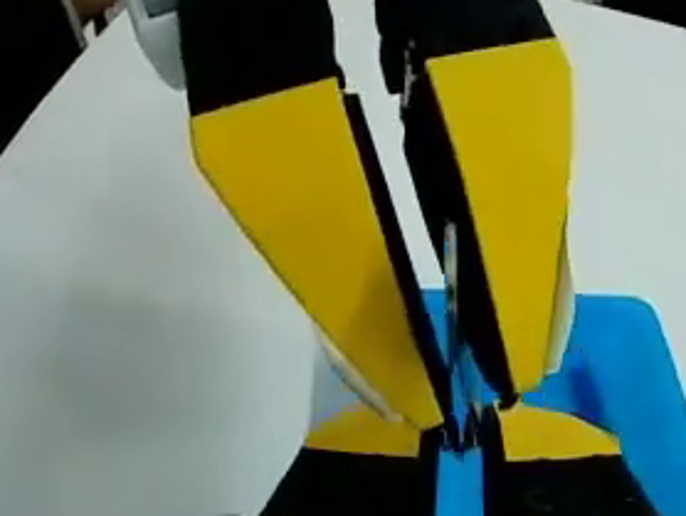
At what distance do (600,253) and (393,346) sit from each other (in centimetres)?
26.8

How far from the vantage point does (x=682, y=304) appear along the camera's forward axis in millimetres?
267

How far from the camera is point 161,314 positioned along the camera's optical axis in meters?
0.25

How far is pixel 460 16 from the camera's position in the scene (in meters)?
0.07

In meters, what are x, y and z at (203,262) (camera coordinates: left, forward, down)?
(0.074, 0.270, 0.004)

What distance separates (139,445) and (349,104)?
0.635 ft

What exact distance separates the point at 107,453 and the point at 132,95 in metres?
0.27

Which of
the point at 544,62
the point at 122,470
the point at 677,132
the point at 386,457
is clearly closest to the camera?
the point at 544,62

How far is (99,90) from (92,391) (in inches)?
9.74

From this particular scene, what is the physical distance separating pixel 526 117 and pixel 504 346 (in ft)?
0.11

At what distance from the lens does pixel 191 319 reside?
24.8 centimetres

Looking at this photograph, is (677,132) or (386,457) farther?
(677,132)

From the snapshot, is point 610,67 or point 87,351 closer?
point 87,351

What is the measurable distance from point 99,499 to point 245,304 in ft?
0.40

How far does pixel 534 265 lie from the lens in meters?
0.07

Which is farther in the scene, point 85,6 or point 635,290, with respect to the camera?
point 85,6

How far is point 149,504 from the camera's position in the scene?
189 mm

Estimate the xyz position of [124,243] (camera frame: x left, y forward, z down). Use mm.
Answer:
(122, 274, -4)

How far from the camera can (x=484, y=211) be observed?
68 millimetres

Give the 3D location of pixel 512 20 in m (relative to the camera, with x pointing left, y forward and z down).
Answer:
(-0.024, 0.067, -0.034)

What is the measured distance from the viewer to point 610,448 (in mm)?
83

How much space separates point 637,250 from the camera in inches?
11.61

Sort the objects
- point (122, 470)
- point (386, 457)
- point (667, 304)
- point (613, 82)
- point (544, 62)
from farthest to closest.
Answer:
point (613, 82) → point (667, 304) → point (122, 470) → point (386, 457) → point (544, 62)
